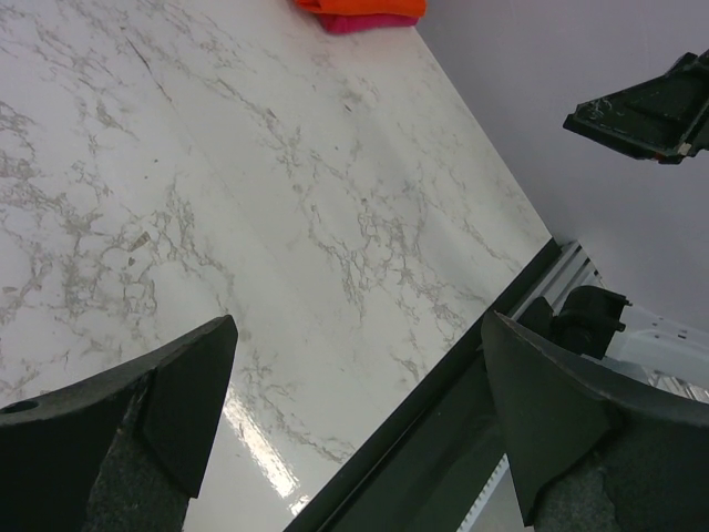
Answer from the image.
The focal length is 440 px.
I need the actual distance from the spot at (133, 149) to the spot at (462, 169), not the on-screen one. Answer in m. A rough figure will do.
roughly 0.50 m
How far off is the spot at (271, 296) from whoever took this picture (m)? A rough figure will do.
Around 0.47 m.
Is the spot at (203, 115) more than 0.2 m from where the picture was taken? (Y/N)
Y
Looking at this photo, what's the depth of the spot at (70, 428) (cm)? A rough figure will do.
Approximately 7 cm.
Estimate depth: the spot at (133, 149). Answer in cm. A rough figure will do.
Roughly 44 cm.
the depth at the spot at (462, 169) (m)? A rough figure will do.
Approximately 0.73 m.
